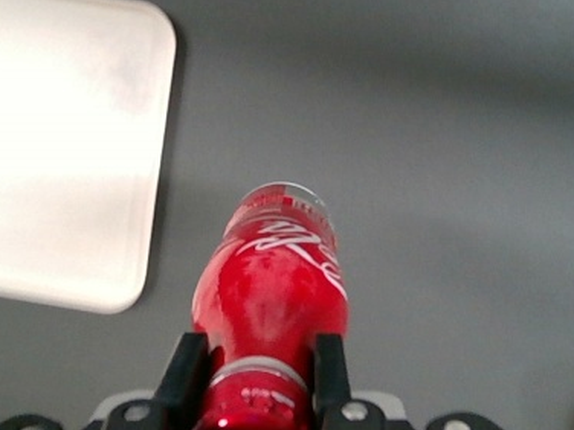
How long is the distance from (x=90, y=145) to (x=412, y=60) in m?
0.286

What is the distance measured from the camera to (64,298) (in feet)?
1.750

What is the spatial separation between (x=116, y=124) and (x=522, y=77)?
350mm

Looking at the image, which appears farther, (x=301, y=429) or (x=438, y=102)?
(x=438, y=102)

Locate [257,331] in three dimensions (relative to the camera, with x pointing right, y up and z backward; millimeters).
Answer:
(-7, -29, -150)

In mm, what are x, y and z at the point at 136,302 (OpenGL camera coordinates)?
(-135, -78, -535)

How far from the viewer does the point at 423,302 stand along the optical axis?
0.530 meters

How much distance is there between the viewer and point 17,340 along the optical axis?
1.786ft

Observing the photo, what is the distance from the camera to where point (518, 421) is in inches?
21.66

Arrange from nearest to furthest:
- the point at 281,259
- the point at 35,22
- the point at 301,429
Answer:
1. the point at 301,429
2. the point at 281,259
3. the point at 35,22

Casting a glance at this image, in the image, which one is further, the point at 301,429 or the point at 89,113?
the point at 89,113

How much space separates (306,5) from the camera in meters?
0.482

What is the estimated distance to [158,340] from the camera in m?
0.542

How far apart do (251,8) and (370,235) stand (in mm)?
221

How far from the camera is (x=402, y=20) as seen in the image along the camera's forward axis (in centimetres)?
48.3

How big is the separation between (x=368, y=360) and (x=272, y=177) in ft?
0.614

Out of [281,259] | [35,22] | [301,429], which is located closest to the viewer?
[301,429]

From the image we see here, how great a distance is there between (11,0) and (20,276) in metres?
0.241

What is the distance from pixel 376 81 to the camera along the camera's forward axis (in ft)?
1.617

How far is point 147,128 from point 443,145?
255 millimetres

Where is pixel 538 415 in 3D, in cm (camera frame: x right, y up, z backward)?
(22.9, -18.2, -54.9)

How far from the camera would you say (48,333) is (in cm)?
54.2

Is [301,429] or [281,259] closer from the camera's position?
[301,429]
